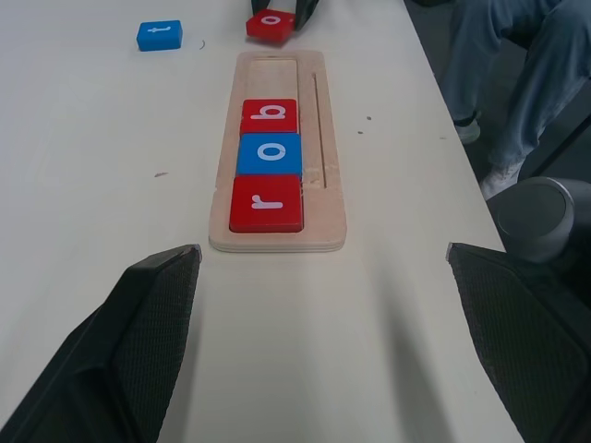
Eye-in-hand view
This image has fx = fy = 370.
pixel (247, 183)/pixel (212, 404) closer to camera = pixel (212, 404)
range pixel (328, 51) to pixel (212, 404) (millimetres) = 276
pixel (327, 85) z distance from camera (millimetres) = 266
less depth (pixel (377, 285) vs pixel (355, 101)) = pixel (377, 285)
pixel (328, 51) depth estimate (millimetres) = 304
